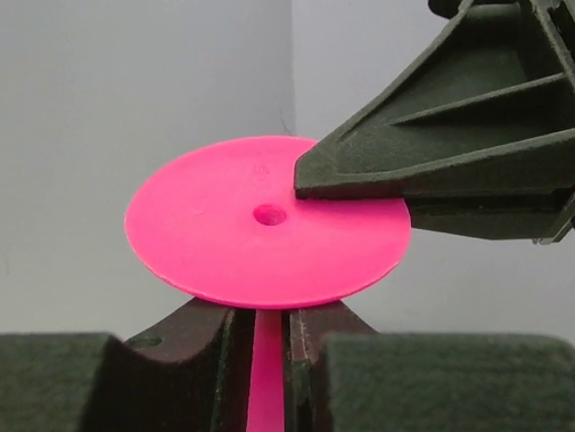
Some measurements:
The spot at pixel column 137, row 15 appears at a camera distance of 0.582 m.
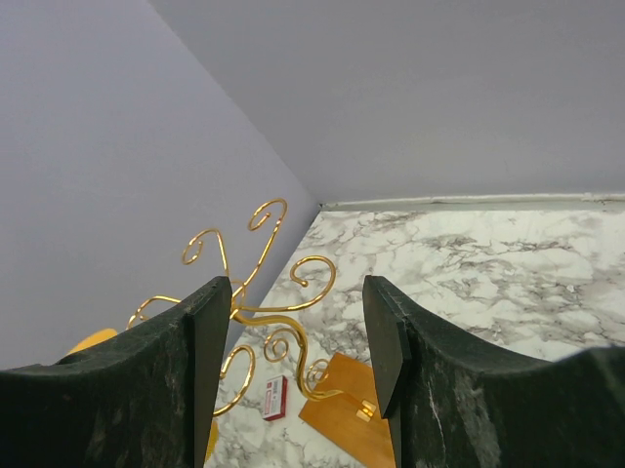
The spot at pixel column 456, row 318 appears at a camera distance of 0.588 m.
